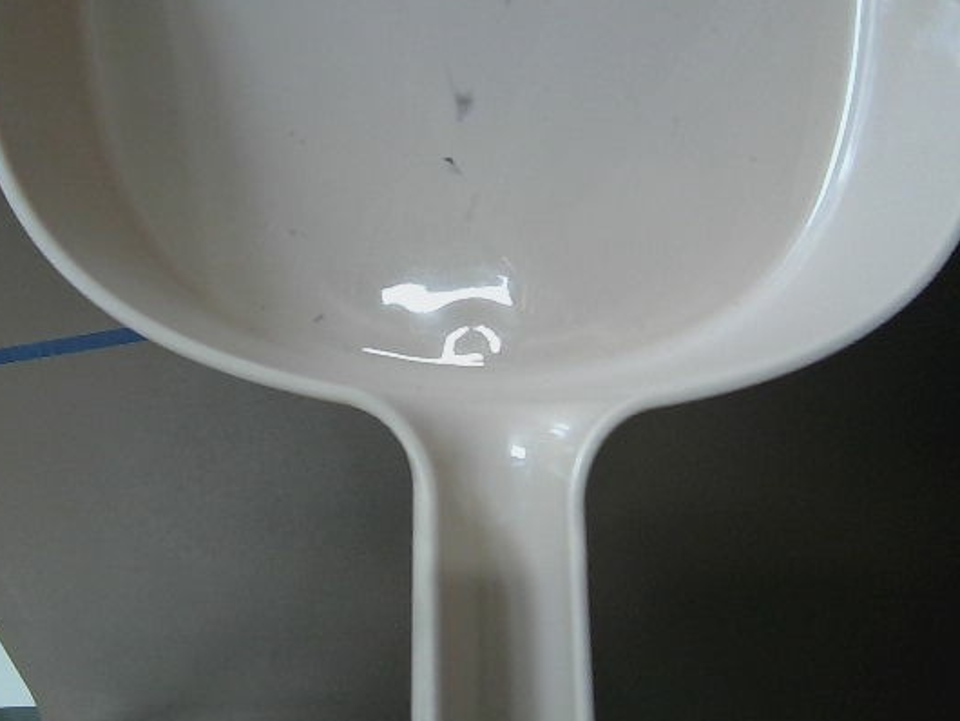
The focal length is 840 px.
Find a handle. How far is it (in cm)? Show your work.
Pixel: (500, 551)
Edge pixels: (415, 594), (585, 594)
Size in pixels = 585 − 415 = 170 px
True size ≈ 2.7 cm
Depth = focal length × true size / size in pixels = 840 × 2.7 / 170 = 13.3 cm
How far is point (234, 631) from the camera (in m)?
0.588
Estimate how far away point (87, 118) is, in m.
0.196
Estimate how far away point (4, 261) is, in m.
0.485
